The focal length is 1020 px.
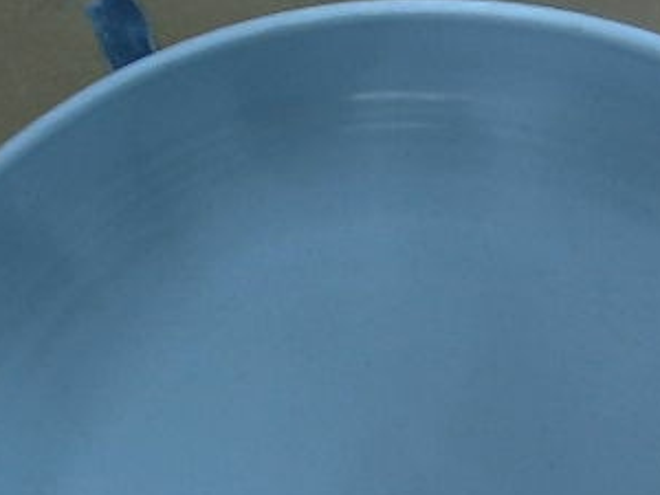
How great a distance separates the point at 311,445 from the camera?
0.554ft

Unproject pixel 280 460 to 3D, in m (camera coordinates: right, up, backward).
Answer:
(-0.008, -0.035, -0.170)

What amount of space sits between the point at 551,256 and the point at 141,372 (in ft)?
0.229

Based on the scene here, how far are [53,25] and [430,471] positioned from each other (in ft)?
0.337

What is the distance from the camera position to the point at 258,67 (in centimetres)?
15.4

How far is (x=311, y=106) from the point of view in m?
0.159

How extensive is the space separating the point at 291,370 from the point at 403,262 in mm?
26

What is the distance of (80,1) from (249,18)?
3.2 cm

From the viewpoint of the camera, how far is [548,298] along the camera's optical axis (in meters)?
0.163

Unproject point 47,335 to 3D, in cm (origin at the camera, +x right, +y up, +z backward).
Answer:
(-4.7, -1.5, -17.0)

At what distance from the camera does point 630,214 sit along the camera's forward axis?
16.0cm

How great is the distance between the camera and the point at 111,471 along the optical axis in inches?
6.80

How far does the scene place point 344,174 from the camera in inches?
6.54

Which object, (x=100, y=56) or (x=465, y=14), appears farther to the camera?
(x=100, y=56)

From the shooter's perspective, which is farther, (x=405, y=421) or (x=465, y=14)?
(x=405, y=421)

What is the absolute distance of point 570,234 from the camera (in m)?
0.162

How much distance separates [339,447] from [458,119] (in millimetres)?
56

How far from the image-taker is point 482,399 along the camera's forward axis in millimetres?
165

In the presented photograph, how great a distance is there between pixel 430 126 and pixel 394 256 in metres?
0.022

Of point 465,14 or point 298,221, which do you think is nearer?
point 465,14

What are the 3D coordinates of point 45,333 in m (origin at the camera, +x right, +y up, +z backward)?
(-0.047, -0.014, -0.170)
